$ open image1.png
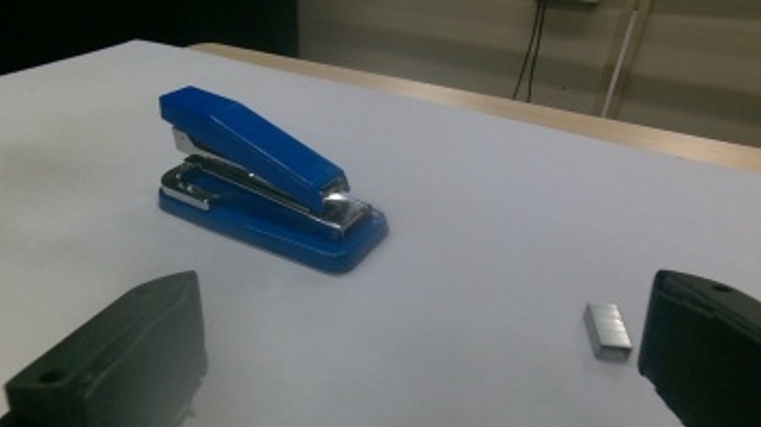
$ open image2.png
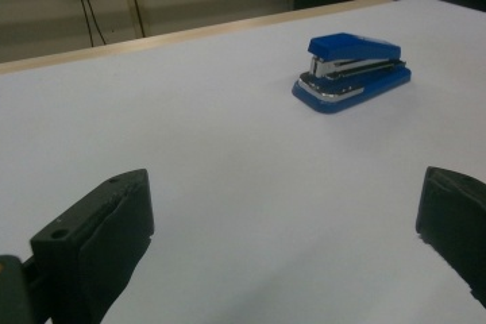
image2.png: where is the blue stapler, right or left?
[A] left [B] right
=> B
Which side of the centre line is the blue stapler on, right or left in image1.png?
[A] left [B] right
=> A
